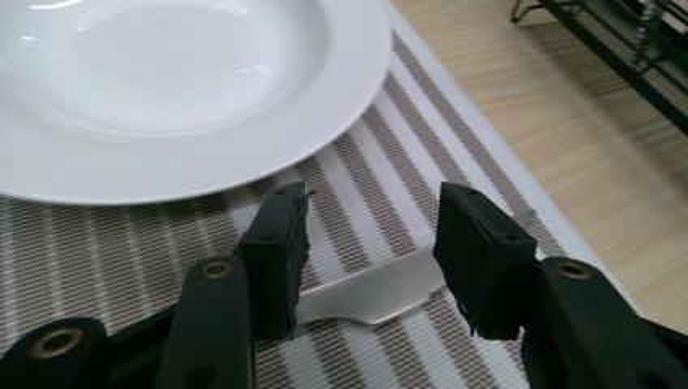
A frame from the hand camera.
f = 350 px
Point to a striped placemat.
column 390, row 195
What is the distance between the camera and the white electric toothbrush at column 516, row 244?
no white electric toothbrush in view
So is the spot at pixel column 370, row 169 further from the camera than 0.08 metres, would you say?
yes
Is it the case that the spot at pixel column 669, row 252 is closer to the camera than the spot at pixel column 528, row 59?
yes
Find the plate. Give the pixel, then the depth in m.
column 185, row 89, 0.172 metres
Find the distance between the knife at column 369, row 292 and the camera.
0.138 metres
